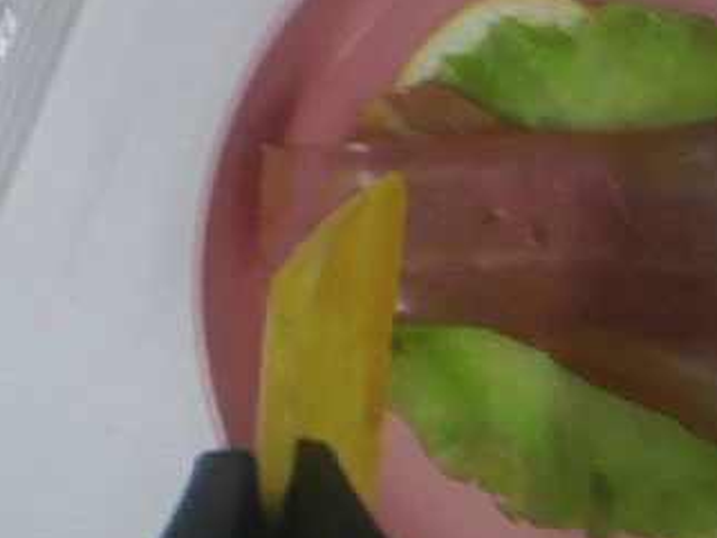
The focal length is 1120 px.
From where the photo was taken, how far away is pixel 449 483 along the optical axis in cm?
27.1

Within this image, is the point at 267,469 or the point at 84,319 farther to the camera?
the point at 84,319

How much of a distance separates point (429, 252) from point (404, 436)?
0.05m

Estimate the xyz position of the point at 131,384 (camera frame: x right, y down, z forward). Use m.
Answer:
(-0.064, 0.032, 0.311)

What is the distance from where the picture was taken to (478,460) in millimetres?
253

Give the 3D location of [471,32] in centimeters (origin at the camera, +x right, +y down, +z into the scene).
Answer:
(2.6, -5.5, 26.4)

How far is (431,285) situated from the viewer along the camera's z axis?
251mm

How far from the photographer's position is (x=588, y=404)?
24.6 centimetres

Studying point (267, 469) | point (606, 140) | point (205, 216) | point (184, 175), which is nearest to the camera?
point (267, 469)

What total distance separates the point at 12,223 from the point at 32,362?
4.2cm

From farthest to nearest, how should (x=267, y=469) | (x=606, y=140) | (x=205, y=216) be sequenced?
1. (x=205, y=216)
2. (x=606, y=140)
3. (x=267, y=469)

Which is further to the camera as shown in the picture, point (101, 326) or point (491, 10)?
point (101, 326)

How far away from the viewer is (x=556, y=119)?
25.3cm

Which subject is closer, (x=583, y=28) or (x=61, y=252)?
(x=583, y=28)

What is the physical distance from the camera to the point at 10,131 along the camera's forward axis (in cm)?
33.1

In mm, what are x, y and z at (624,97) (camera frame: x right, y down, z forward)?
(57, -37, 248)

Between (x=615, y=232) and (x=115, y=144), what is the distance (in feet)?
0.49

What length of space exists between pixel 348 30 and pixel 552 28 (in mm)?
52

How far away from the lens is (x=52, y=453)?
0.32 meters

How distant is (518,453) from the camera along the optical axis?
0.25 m

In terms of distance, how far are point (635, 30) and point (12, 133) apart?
183 mm

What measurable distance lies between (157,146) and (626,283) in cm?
14.0

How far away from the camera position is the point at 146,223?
315 mm
